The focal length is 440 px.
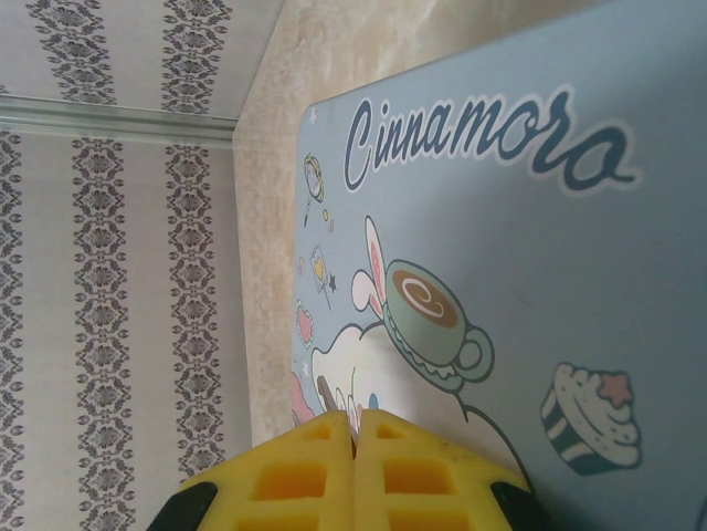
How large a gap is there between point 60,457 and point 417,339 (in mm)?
711

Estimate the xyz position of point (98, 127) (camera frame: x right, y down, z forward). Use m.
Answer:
(-0.395, -0.221, 0.667)

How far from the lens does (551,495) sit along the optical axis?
7.0 cm

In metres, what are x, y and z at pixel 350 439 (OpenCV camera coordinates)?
(-0.001, 0.030, 0.078)

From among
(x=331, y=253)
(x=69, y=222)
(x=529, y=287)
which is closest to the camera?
(x=529, y=287)

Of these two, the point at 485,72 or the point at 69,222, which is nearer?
the point at 485,72

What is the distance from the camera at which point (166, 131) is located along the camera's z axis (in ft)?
2.320

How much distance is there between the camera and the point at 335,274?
0.452 ft

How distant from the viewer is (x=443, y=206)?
0.290ft

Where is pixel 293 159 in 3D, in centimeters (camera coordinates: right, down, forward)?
(-5.8, -10.5, 41.6)

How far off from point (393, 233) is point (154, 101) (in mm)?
685

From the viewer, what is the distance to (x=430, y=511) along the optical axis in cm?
5.8

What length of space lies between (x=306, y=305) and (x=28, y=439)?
0.652 m

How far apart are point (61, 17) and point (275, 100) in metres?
0.259

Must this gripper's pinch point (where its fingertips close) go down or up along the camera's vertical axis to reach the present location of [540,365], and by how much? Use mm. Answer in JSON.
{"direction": "up", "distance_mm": 20}

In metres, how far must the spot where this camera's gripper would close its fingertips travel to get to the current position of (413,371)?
0.020

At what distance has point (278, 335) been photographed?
48.9cm

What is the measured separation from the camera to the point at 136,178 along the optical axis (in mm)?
696

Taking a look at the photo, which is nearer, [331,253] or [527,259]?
[527,259]

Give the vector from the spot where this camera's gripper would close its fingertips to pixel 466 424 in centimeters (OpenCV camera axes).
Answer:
(2.2, -0.4, -0.7)

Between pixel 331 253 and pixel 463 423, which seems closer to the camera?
pixel 463 423

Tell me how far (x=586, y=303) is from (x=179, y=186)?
0.749 metres

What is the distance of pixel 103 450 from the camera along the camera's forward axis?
0.630 meters

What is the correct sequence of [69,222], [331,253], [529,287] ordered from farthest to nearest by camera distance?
[69,222]
[331,253]
[529,287]

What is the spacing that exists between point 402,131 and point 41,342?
0.704m

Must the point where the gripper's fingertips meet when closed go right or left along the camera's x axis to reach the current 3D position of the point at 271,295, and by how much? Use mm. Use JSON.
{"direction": "left", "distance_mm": 98}

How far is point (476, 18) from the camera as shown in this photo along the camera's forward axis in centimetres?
17.9
